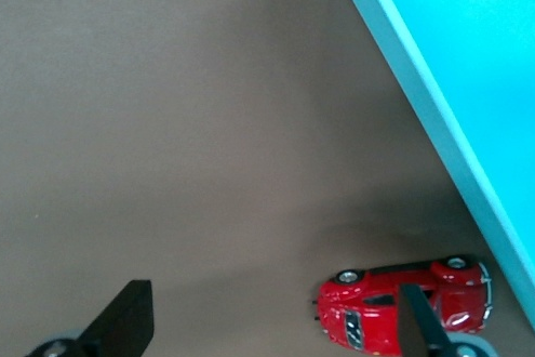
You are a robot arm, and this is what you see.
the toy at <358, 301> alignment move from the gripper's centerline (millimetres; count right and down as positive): [43, 49]
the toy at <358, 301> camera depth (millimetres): 255
